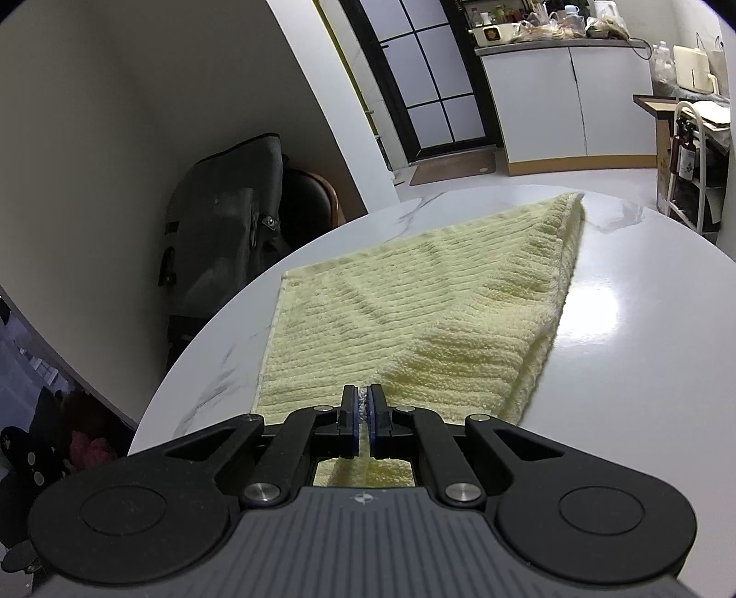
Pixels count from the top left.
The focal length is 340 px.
Work out how far the surface at (543, 364) is from the camera's viewpoint.
A: 297 mm
B: 65 mm
C: 179 mm
D: 108 mm
C
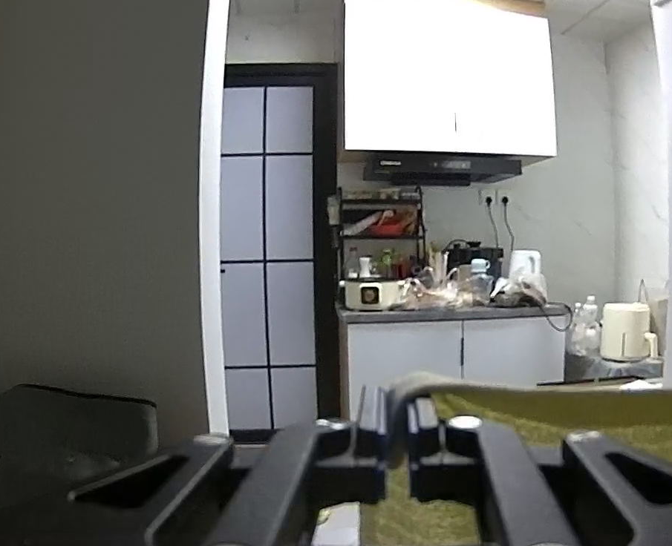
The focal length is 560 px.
Work out how far the surface at (283, 449) is from the camera's viewpoint.
A: 64 mm
B: 95 mm
B
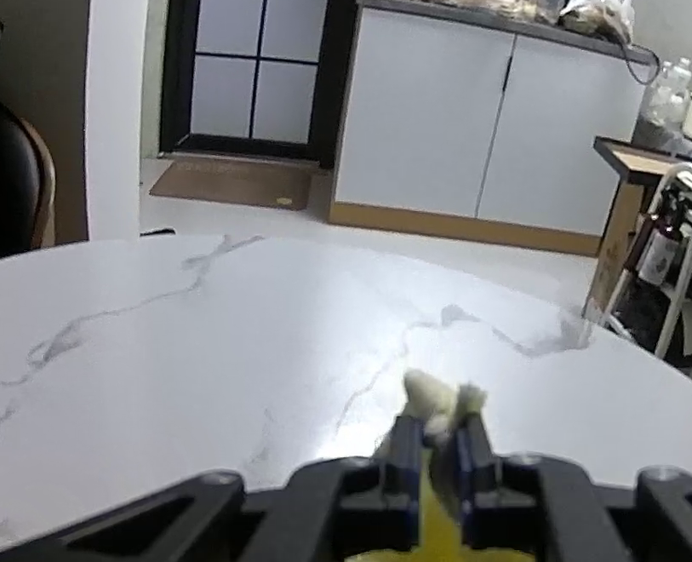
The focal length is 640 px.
Work out how far the surface at (74, 44) is from the camera's viewpoint.
A: 1131 mm
B: 397 mm
C: 670 mm
D: 235 mm
C
